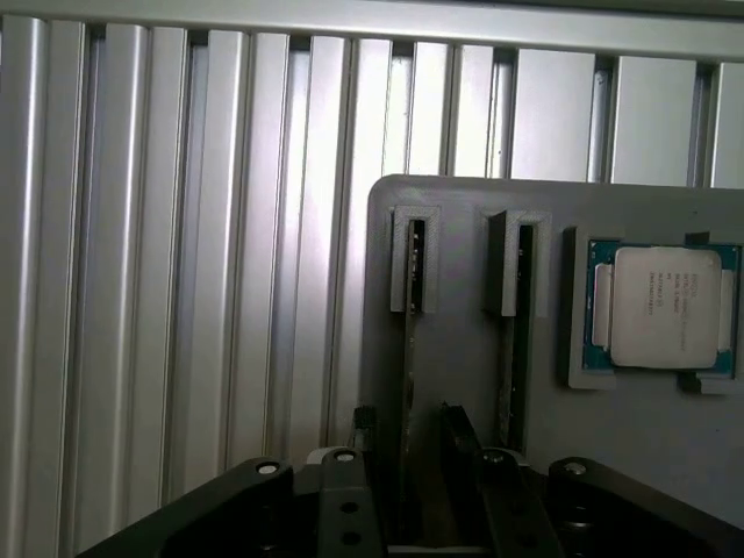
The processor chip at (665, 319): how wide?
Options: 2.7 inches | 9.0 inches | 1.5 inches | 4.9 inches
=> 1.5 inches
